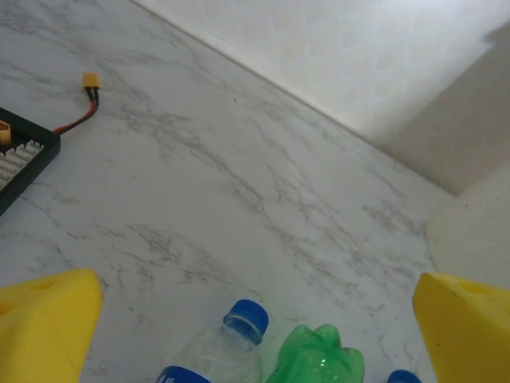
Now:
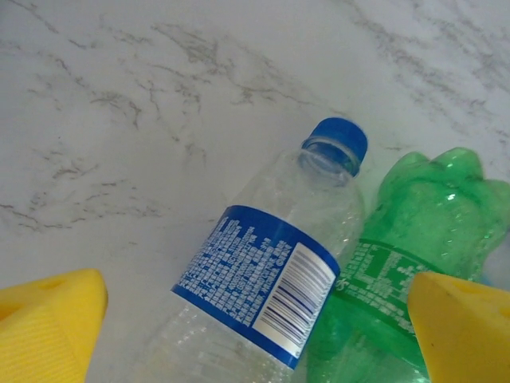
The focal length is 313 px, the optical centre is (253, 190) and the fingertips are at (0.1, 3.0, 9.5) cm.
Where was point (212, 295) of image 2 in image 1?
out of view
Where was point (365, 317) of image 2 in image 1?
out of view
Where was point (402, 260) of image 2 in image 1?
out of view
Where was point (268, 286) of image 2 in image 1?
out of view
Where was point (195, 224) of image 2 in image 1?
[135, 381]
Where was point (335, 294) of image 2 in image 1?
out of view
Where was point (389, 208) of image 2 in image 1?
[283, 369]
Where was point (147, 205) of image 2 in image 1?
[99, 364]
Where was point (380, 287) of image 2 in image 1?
out of view
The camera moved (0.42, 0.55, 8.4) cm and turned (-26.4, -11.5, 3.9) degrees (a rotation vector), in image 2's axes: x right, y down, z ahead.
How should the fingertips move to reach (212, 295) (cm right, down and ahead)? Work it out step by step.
Same point in image 1: out of view, so can't triangulate
Estimated depth ≈ 10.5 cm
Right of the camera = (x - centre x) × depth / focal length = (212 - 253) × 10.5 / 313 = -1.4 cm
Down from the camera = (y - centre y) × depth / focal length = (295 - 190) × 10.5 / 313 = 3.5 cm
From the fingertips = (right, down, depth) - fingertips = (-1.4, 3.5, 10.5) - (0.1, 3.0, 9.5) = (-1.5, 0.5, 1.0) cm
Between the fingers? maybe
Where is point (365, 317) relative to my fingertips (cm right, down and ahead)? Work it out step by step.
Same point in image 1: out of view, so can't triangulate
Estimated depth ≈ 11.4 cm
Right of the camera = (x - centre x) × depth / focal length = (365 - 253) × 11.4 / 313 = 4.1 cm
Down from the camera = (y - centre y) × depth / focal length = (317 - 190) × 11.4 / 313 = 4.6 cm
From the fingertips = (right, down, depth) - fingertips = (4.1, 4.6, 11.4) - (0.1, 3.0, 9.5) = (4.0, 1.6, 1.9) cm
Between the fingers? no
